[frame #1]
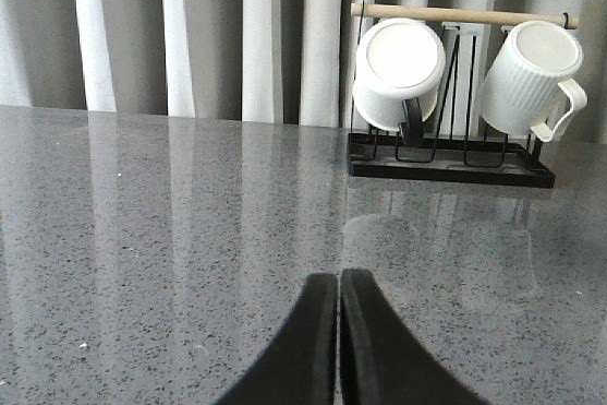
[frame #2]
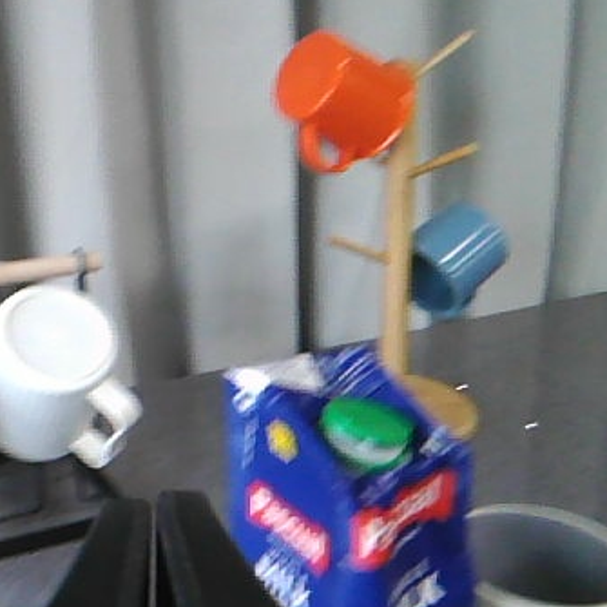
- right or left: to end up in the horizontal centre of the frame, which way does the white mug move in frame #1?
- left
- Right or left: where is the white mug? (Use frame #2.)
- left
